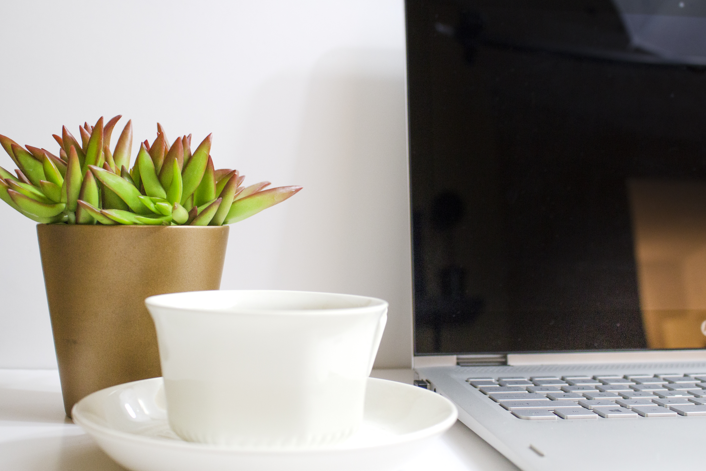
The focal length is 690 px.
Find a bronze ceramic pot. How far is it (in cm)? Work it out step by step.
Location: (118, 294)
Edge pixels: (58, 362), (181, 226)
Size in the image = sqrt((181 - 58)**2 + (362 - 226)**2) = 183 px
True size ~ 9.3 cm
Distance = focal length * true size / size in the image = 690 * 9.3 / 183 = 35.1 cm
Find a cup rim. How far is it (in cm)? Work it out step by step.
Location: (331, 311)
Edge pixels: (145, 300), (388, 304)
Size in the image = sqrt((388 - 145)**2 + (304 - 300)**2) = 243 px
True size ~ 9.6 cm
Distance = focal length * true size / size in the image = 690 * 9.6 / 243 = 27.3 cm
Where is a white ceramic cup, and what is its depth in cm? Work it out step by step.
Location: (265, 364)
Edge pixels: (162, 366), (371, 364)
Size in the image = sqrt((371 - 162)**2 + (366 - 364)**2) = 209 px
True size ~ 7.9 cm
Distance = focal length * true size / size in the image = 690 * 7.9 / 209 = 26.1 cm
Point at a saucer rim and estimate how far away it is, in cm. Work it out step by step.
Location: (269, 452)
Edge pixels: (77, 424), (452, 424)
Size in the image = 452 - 77 = 375 px
True size ~ 13.4 cm
Distance = focal length * true size / size in the image = 690 * 13.4 / 375 = 24.7 cm
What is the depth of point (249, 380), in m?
0.258
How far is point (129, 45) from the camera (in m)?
0.518
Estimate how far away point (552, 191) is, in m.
0.493
